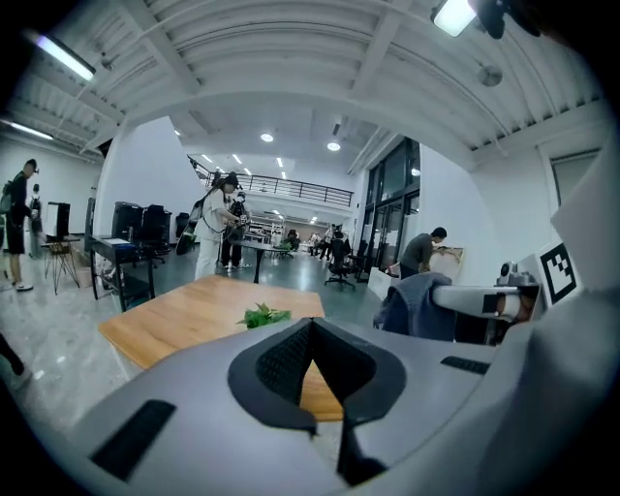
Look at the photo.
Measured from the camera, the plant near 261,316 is 0.51 m away.
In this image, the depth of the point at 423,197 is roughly 2.49 m.
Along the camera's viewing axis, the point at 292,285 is 2.79 m out.
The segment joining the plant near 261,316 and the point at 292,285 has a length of 2.33 m.
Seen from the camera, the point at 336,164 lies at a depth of 6.40 m.
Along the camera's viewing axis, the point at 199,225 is 1.52 m out.
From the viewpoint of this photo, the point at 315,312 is 0.93 m away.
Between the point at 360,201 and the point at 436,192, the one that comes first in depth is the point at 436,192.
